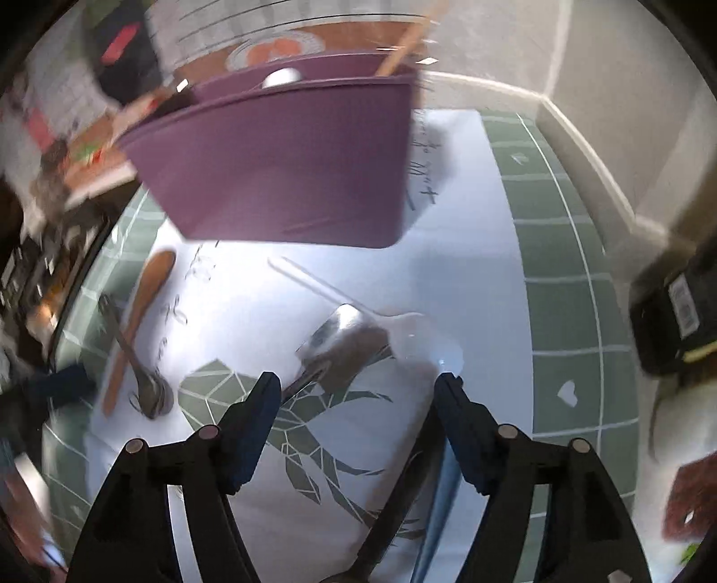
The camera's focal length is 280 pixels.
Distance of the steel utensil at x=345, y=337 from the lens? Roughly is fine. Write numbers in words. one hundred fifty-one millimetres
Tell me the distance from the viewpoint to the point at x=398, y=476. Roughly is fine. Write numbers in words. one hundred fifteen millimetres
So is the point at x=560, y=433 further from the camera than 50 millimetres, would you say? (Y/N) Y
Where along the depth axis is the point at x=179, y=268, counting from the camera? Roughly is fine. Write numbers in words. one hundred eighty-four millimetres
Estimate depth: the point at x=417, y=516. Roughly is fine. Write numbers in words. one hundred four millimetres
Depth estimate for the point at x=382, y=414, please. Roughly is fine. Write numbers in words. one hundred thirty millimetres
